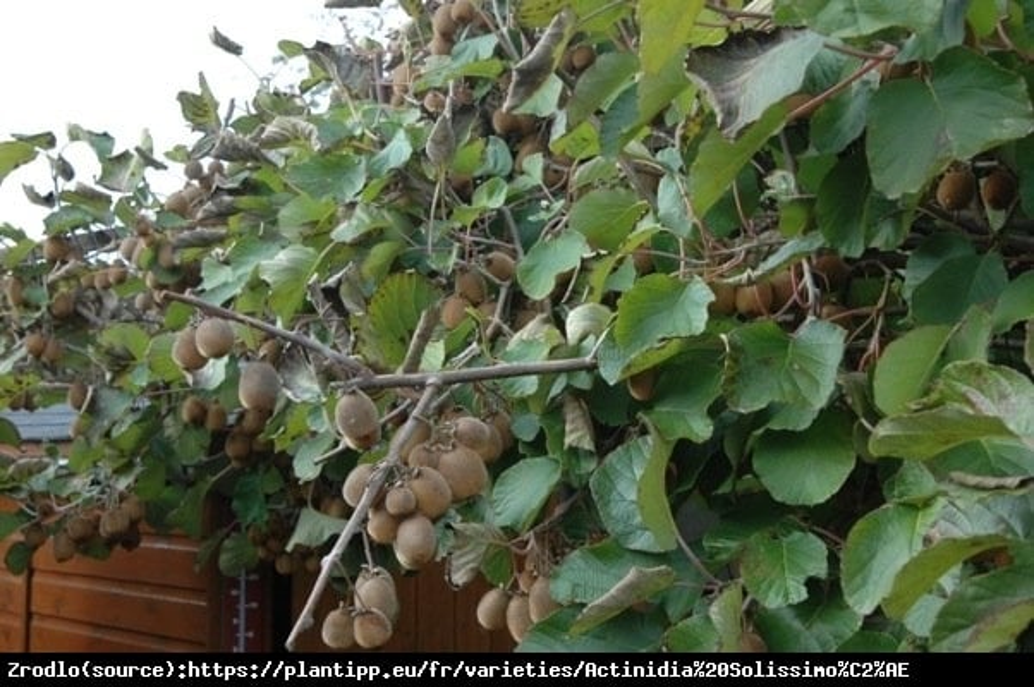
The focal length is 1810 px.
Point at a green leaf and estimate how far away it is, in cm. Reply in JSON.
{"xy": [751, 72], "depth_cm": 170.4}
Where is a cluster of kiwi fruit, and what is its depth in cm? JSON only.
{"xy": [364, 614], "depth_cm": 196.8}
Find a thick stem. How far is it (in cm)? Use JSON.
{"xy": [359, 510], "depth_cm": 182.9}
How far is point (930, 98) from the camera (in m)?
1.702
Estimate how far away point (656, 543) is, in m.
1.870
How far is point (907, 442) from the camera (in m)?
1.578
